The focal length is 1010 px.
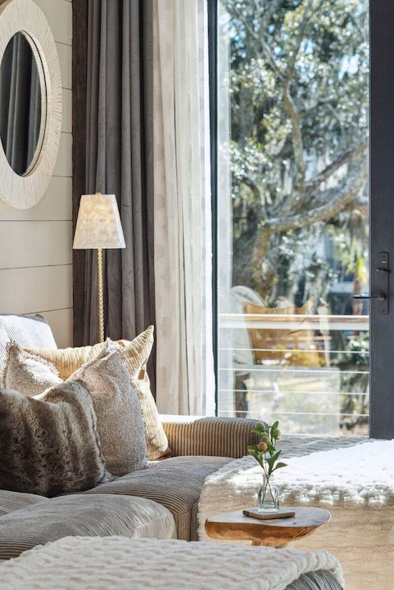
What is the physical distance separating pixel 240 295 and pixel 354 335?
1.85ft

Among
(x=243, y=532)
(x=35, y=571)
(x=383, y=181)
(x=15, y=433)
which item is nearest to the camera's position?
(x=35, y=571)

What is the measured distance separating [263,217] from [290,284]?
0.34 metres

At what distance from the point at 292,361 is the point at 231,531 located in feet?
7.28

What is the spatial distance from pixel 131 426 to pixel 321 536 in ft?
2.55

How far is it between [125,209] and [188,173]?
0.33m

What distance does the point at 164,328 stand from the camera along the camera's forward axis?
4642 millimetres

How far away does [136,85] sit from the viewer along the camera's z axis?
4.63 metres

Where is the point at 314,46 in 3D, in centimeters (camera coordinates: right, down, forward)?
(54, -115, 465)

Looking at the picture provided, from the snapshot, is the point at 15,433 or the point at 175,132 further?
the point at 175,132

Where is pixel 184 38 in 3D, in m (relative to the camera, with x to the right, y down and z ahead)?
(-0.06, -1.17, 4.62)

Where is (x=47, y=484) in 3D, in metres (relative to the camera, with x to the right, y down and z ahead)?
(-0.45, 0.57, 3.06)

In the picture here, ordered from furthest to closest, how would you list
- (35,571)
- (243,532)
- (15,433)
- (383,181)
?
(383,181)
(15,433)
(243,532)
(35,571)

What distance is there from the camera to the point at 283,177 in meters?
4.72

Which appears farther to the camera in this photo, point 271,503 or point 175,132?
point 175,132

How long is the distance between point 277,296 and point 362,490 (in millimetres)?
1873

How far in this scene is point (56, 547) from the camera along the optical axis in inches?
86.4

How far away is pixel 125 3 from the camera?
182 inches

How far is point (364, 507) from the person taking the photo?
2911mm

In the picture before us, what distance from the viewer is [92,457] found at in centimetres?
317

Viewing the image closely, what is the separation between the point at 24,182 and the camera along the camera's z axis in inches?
167

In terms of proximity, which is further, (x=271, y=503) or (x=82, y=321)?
(x=82, y=321)

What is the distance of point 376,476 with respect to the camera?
121 inches
